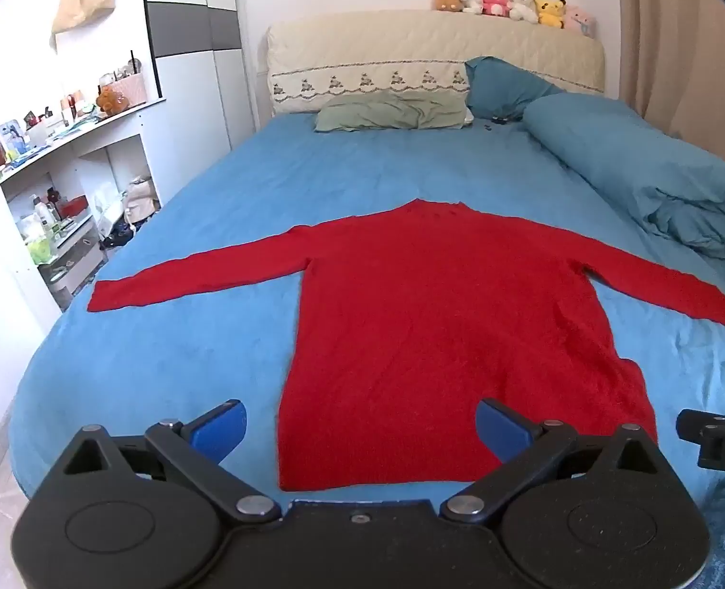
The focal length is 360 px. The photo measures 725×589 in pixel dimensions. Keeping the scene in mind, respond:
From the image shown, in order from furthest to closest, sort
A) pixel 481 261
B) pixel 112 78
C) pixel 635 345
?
pixel 112 78
pixel 481 261
pixel 635 345

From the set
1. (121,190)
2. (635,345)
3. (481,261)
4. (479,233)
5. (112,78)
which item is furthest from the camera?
(121,190)

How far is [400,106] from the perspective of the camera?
4.323 feet

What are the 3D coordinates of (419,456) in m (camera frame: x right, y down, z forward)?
(0.049, 0.138, 0.279)

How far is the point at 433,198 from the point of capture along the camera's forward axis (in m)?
0.745

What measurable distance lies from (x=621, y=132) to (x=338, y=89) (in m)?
1.351

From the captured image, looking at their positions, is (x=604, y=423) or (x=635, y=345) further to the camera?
(x=635, y=345)

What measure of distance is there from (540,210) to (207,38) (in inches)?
61.48

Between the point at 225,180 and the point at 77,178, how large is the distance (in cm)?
65.0

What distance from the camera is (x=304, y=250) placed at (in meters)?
0.576

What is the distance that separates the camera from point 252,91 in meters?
1.716

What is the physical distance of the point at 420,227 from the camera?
626 mm

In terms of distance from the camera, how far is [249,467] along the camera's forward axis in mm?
290

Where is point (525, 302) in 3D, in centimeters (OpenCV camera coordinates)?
(21.9, 0.8, 44.3)

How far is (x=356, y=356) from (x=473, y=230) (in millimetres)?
362

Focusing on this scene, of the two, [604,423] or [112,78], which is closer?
[604,423]

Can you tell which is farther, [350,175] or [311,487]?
[350,175]

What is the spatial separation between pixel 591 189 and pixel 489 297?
1.999 feet

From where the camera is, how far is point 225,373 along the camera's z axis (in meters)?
0.386

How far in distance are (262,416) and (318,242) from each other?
13.30 inches

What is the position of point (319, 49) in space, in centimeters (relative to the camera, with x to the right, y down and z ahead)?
(-21.6, -124.8, 148.4)

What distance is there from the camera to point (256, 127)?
1824mm

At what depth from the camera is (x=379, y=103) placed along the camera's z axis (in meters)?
1.336
